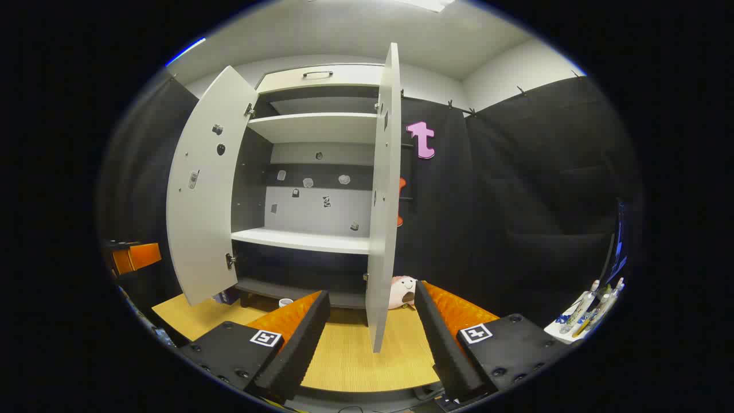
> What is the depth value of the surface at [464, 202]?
103.9 cm
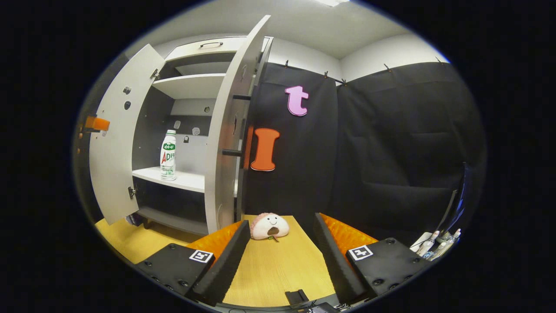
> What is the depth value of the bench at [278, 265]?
43.6 cm
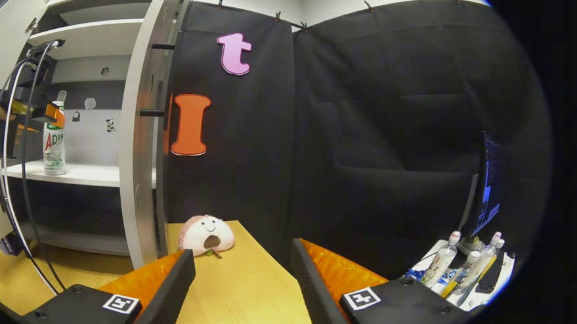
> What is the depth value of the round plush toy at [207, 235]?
64.6 cm
